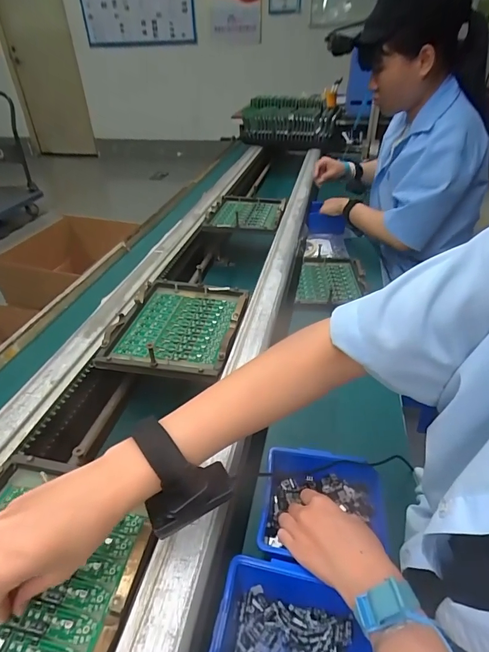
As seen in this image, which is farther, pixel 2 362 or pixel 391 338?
pixel 2 362

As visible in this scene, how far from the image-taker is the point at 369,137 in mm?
1951

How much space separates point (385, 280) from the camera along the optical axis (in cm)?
100.1

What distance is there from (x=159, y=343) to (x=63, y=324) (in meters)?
0.274

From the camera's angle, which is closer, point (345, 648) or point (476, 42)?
point (345, 648)

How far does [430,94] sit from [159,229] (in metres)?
0.753

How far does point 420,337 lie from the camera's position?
0.273m

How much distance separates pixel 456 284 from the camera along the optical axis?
0.843ft

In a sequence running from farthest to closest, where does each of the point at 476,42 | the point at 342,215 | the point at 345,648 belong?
the point at 342,215 > the point at 476,42 > the point at 345,648

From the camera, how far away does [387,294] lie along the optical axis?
0.294 metres

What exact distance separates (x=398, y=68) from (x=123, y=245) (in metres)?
0.729

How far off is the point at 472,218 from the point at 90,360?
92.2cm

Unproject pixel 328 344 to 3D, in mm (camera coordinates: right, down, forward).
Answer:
(71, 16, 326)

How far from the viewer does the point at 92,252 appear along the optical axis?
153.0cm

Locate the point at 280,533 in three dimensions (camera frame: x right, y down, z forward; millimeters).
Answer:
(37, 211, 390)

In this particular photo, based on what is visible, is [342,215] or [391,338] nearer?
[391,338]

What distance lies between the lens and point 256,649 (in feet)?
1.173

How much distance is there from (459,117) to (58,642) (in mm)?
1025

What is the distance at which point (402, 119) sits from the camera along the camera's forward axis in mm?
987

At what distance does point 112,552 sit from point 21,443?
17.0 cm

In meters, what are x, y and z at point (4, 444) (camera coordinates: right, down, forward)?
(-0.258, 0.127, 0.410)

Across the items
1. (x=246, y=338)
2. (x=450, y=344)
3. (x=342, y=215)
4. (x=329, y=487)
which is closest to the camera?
(x=450, y=344)

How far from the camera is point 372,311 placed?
0.972 feet
